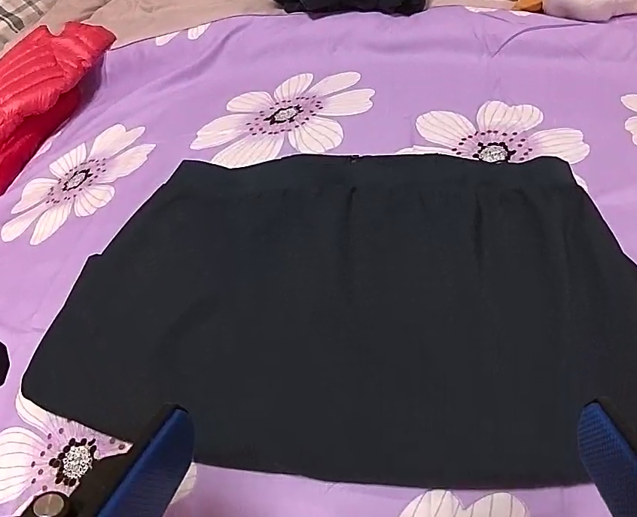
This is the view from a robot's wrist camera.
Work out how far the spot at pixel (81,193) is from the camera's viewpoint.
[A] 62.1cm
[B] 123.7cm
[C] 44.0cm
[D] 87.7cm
[A]

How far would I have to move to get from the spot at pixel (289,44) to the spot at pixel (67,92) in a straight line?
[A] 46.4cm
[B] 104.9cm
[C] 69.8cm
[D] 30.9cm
[A]

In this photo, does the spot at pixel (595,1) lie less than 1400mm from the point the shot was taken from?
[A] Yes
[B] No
[A]

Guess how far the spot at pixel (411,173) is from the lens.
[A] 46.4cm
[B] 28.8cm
[A]

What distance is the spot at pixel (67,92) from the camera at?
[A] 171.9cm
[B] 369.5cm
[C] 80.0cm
[C]

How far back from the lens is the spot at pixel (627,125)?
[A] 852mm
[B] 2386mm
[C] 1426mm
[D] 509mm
[D]

